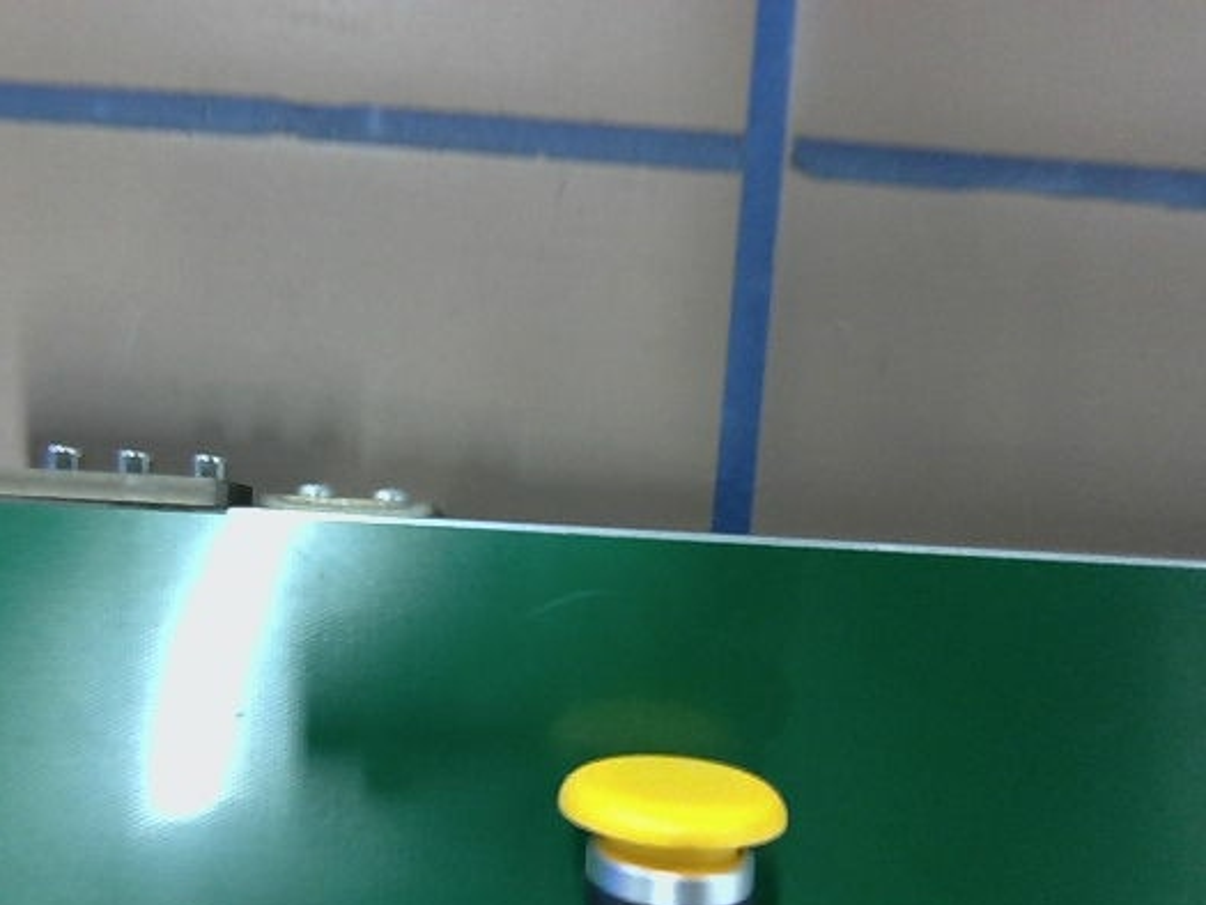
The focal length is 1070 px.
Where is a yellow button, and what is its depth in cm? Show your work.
Location: (671, 814)
Endpoints: (563, 814), (786, 814)
Size in the image = 786 − 563 = 223 px
Physical size ≈ 4.3 cm
Depth = focal length × physical size ÷ size in the image = 1070 × 4.3 ÷ 223 = 20.6 cm
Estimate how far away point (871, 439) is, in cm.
27.2
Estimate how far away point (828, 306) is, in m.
0.27
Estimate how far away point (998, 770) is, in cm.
20.8
